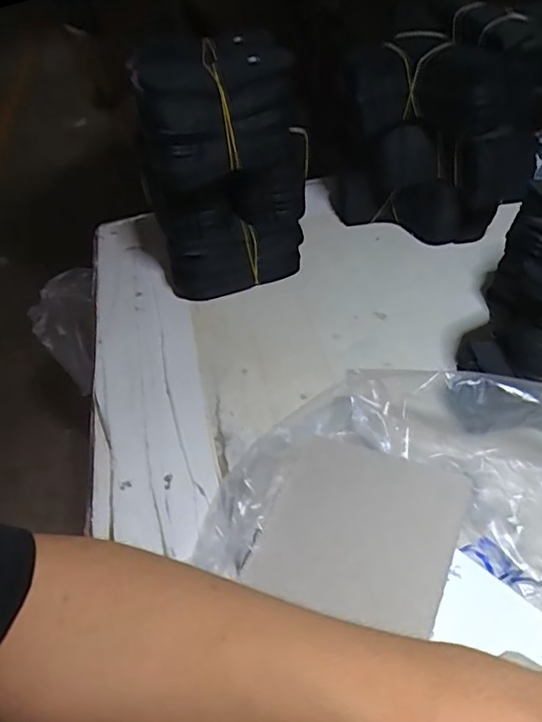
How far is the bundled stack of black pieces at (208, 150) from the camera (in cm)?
43.8
